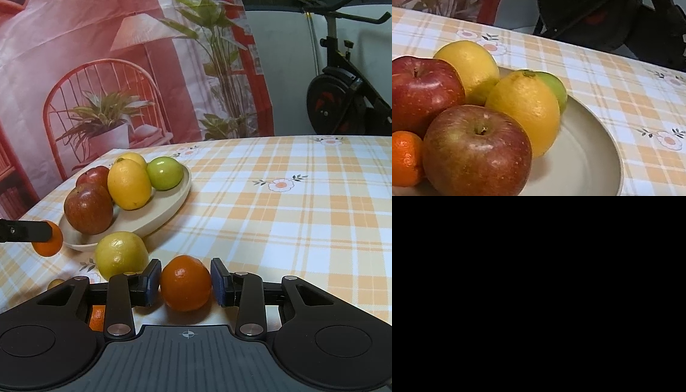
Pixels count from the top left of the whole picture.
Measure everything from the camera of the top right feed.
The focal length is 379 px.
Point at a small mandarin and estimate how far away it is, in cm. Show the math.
Position in the image: (400, 160)
Edge pixels: (398, 132), (401, 187)
Size in the image = sqrt((401 - 398)^2 + (187 - 132)^2) = 55 px
Physical size ≈ 3.4 cm
Distance = focal length * physical size / size in the image = 379 * 3.4 / 55 = 23.4 cm
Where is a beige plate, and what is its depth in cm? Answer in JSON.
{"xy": [579, 179], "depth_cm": 28.9}
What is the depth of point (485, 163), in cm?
20.2
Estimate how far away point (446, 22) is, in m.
0.470
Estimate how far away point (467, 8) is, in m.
0.973
